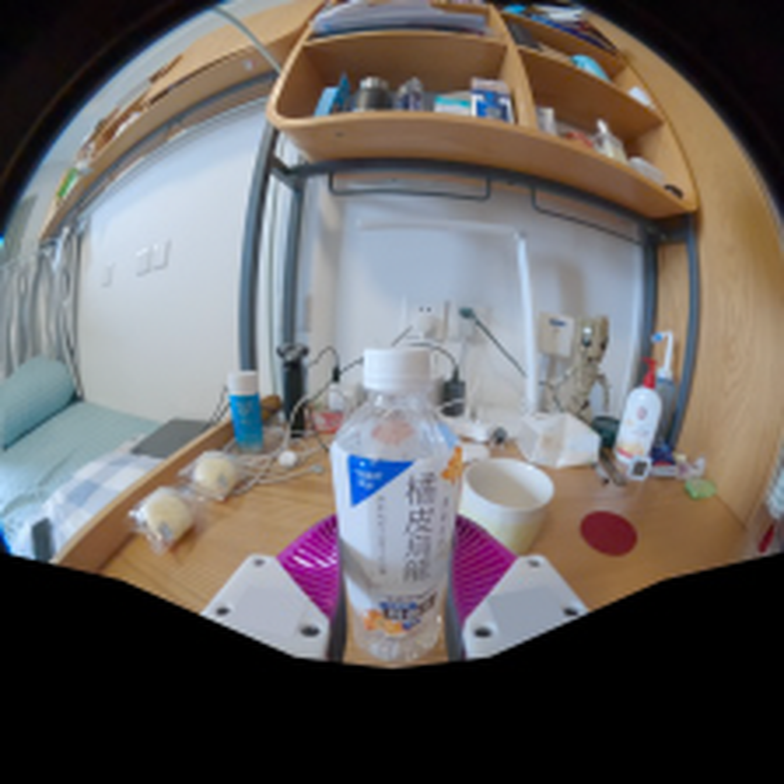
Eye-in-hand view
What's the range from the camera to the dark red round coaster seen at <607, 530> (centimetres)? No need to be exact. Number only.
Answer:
27
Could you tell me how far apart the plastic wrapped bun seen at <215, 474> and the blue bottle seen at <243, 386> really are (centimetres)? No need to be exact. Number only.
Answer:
13
